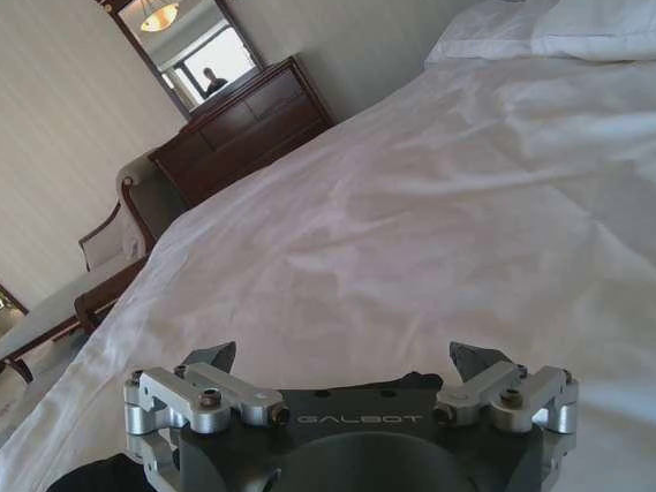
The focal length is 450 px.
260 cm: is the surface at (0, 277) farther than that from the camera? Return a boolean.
true
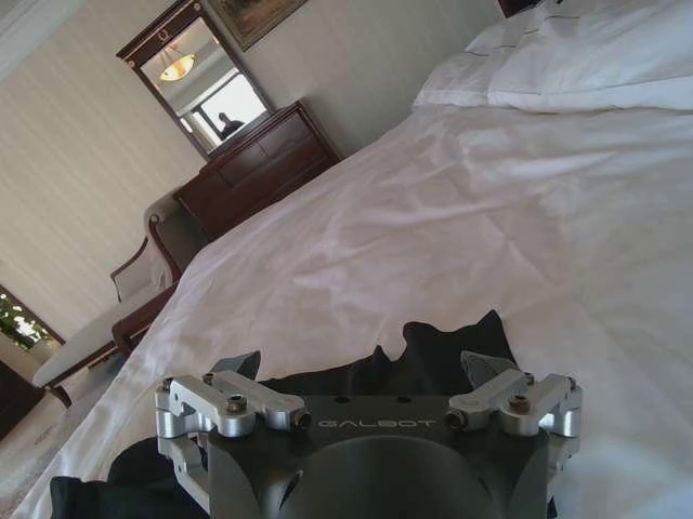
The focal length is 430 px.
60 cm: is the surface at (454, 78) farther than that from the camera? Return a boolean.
true
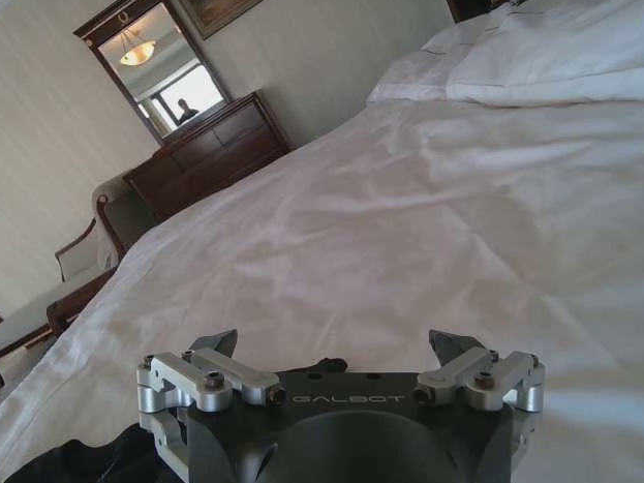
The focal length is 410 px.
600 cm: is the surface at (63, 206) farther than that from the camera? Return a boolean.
false
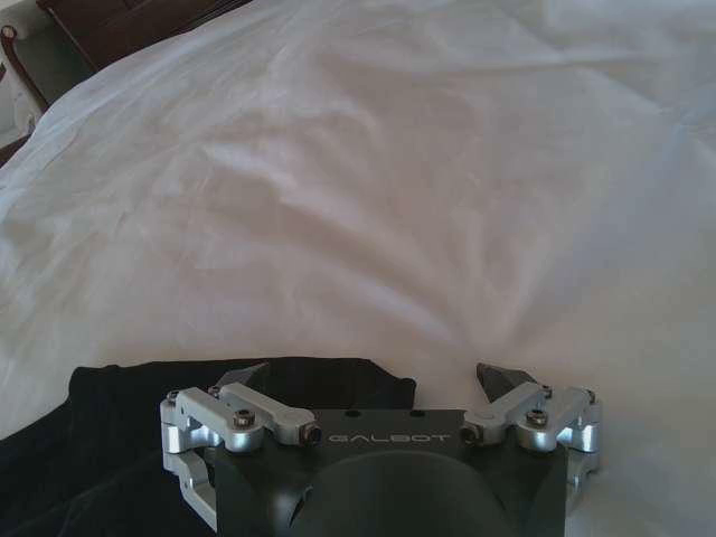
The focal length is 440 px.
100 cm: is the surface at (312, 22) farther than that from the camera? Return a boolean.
false
